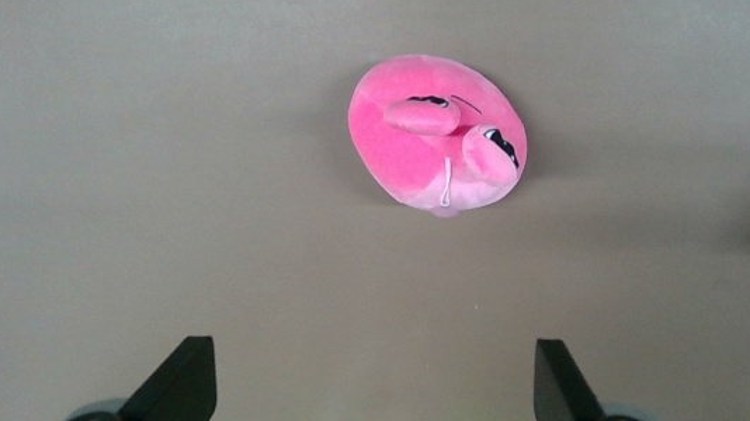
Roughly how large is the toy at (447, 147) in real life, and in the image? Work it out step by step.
True size ≈ 17.2 cm
Opposite edges: (383, 62), (489, 203)
Size in the image = √((489 - 383)² + (203 - 62)²) = 176 px
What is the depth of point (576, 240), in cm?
62.1
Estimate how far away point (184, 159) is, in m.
0.637
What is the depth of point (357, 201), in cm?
63.1
